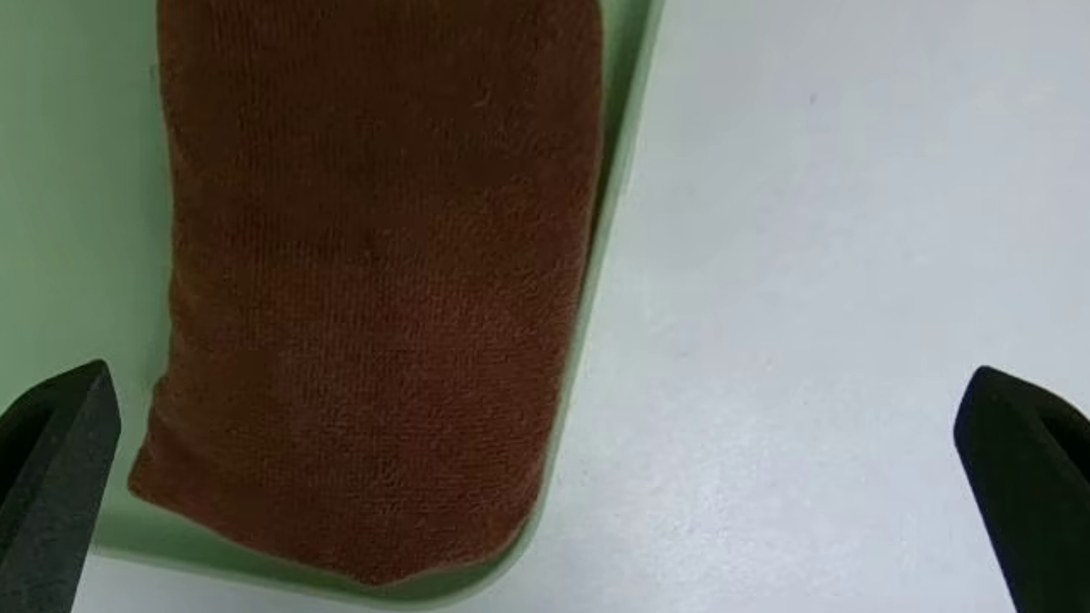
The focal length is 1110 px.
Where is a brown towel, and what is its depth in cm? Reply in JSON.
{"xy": [379, 75], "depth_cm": 19.6}
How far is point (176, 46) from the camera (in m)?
0.196
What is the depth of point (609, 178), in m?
0.261
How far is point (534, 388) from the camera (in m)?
0.230
